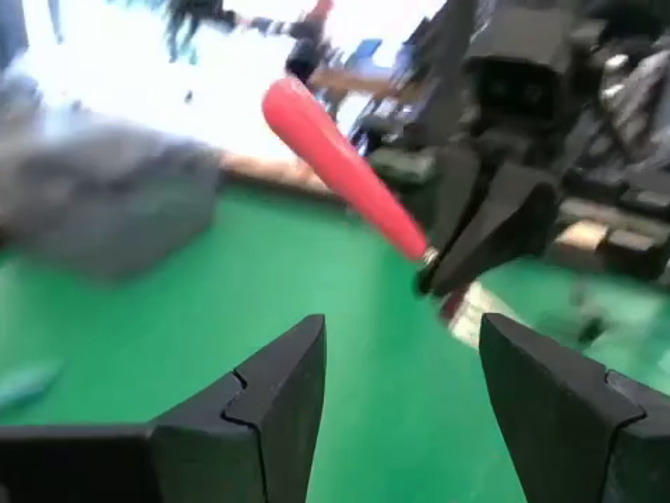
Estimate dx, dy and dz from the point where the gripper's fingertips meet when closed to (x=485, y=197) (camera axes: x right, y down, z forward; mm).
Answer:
(58, -47, 113)

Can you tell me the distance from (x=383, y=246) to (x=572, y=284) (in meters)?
0.232

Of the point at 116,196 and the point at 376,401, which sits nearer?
the point at 376,401

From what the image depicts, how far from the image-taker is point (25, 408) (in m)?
0.289

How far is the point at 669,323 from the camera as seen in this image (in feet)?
1.552

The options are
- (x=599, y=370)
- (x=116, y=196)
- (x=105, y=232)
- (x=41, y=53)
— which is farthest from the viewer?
(x=41, y=53)

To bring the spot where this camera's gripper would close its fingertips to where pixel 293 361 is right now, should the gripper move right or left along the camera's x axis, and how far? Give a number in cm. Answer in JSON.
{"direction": "left", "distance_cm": 2.4}

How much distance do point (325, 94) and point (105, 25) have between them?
118.13 inches

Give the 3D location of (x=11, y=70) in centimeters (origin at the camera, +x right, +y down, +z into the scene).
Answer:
(-259.8, -145.7, 379.4)

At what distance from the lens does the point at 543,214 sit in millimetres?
218

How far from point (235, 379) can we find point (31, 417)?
0.281 meters

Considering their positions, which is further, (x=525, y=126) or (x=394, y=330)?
(x=394, y=330)

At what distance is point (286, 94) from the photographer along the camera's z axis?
0.440 ft

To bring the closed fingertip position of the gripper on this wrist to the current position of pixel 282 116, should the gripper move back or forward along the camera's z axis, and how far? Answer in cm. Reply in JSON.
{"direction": "forward", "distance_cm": 2.6}

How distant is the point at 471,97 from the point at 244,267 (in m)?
0.303

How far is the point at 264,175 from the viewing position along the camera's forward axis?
66.5 cm

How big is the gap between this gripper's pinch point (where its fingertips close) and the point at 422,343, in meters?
0.297

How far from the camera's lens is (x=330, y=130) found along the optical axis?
5.74 inches

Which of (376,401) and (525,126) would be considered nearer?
(525,126)

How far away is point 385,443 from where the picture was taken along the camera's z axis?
0.965 ft

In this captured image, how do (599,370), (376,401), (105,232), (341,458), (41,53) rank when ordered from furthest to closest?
1. (41,53)
2. (105,232)
3. (376,401)
4. (341,458)
5. (599,370)

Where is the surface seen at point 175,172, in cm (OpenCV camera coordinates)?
(-19.0, -9.4, 55.2)

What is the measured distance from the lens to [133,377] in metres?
0.321

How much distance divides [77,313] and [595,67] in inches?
15.48

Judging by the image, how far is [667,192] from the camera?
20.2 cm

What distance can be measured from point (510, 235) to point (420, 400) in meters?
0.170

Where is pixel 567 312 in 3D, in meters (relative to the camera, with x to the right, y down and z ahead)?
(0.249, 0.065, 0.467)
